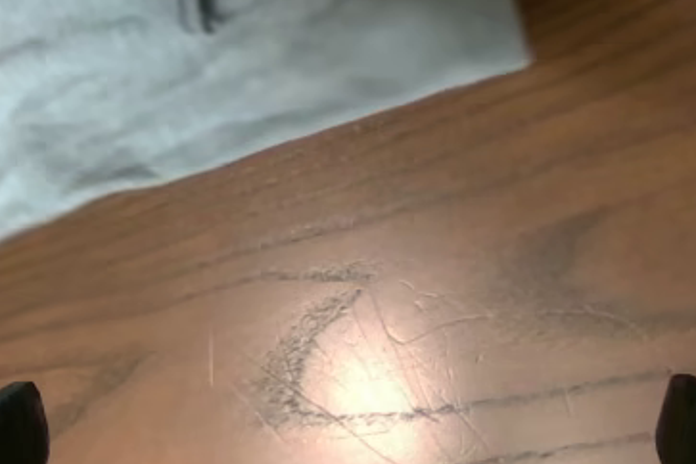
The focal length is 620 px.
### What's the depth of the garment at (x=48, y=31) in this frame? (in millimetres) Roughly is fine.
Roughly 201 mm.

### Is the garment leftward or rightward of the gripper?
Left.

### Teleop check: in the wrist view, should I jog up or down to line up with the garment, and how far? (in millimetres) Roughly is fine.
38 mm up.

